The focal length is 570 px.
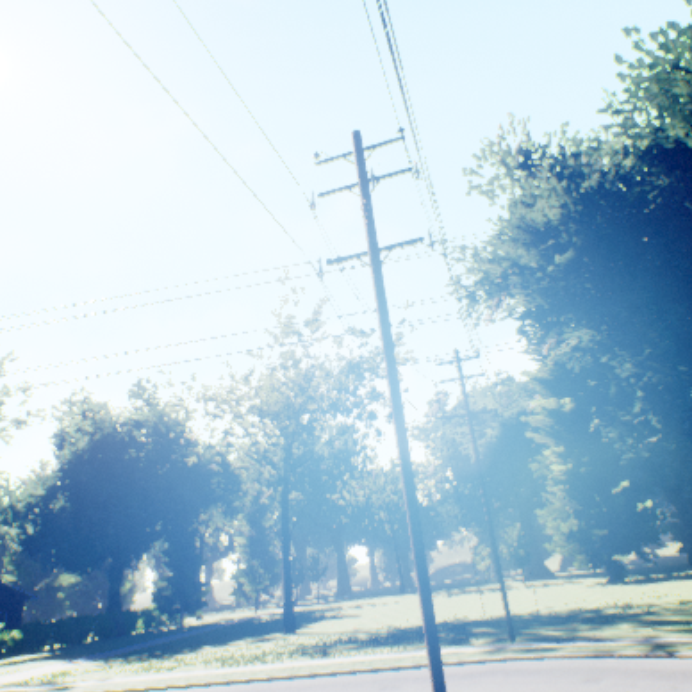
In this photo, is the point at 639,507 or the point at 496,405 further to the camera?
the point at 496,405

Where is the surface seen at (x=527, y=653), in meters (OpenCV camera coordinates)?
(5.76, 9.78, 18.08)

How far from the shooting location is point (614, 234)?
1451 inches

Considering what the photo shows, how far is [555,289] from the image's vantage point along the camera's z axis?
115ft

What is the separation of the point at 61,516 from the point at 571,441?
48395 millimetres

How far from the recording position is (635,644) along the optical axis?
57.0ft

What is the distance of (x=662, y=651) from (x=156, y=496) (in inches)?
2035

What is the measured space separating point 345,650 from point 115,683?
939 centimetres

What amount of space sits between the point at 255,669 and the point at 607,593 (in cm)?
2794

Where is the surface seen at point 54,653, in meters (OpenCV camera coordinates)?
(-22.51, 23.79, 43.87)

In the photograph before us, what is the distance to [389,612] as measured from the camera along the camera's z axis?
45057 millimetres

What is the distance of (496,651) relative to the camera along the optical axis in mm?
19133

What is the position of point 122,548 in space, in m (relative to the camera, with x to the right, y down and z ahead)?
(-24.04, 21.78, 61.13)

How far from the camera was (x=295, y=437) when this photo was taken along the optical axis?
39324 millimetres

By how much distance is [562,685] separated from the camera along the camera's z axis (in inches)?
535

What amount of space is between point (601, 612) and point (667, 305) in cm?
1964

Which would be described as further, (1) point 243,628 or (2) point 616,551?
(2) point 616,551

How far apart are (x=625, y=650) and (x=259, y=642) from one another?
22.6 m

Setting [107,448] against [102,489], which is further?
[107,448]

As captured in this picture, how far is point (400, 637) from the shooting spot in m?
27.2

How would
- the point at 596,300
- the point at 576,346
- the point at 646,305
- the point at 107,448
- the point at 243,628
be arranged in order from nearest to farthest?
1. the point at 596,300
2. the point at 646,305
3. the point at 243,628
4. the point at 576,346
5. the point at 107,448

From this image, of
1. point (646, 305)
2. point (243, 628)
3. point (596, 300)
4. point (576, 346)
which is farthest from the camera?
point (576, 346)

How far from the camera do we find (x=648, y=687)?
1248 cm
